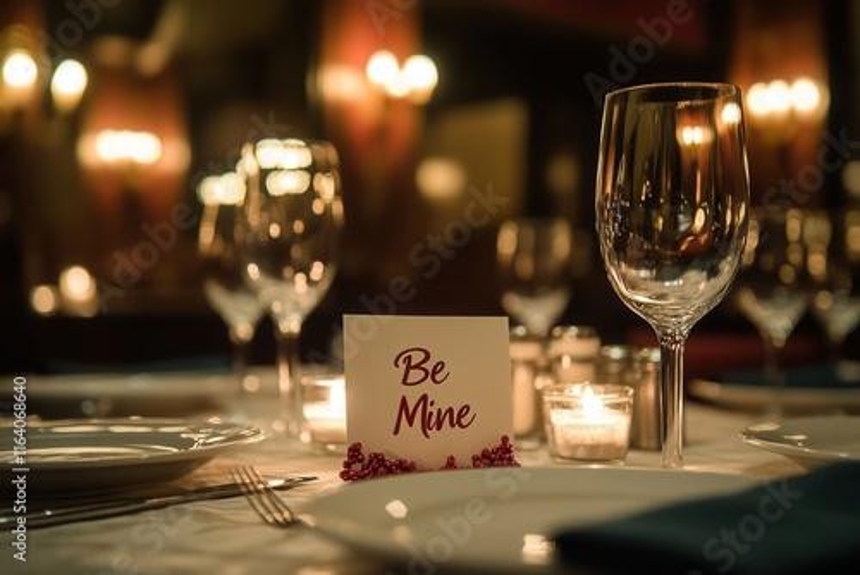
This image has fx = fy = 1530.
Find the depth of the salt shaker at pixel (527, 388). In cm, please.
about 106.9 cm
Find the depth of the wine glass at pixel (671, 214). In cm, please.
about 88.2 cm
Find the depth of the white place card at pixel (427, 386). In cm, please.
about 94.7 cm
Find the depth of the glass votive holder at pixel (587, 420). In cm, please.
about 97.2 cm
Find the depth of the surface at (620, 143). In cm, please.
about 90.1 cm
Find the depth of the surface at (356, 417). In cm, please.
about 94.1 cm
